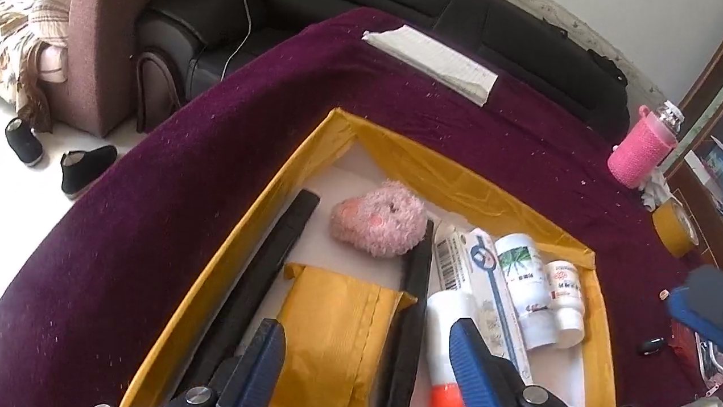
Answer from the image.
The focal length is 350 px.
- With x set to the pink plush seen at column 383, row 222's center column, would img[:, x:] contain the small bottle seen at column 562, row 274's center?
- yes
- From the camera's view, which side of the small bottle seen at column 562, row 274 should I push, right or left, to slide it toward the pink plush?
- right
